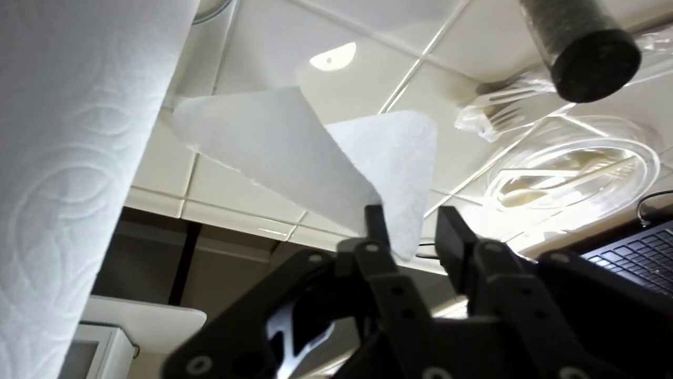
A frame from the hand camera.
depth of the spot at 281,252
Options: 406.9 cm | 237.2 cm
237.2 cm
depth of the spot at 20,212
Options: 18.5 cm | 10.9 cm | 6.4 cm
10.9 cm
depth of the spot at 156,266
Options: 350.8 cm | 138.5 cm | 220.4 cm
220.4 cm
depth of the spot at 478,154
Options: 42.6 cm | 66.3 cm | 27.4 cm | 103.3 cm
42.6 cm
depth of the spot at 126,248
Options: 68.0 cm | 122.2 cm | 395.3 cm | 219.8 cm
219.8 cm
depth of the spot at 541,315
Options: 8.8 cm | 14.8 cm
8.8 cm
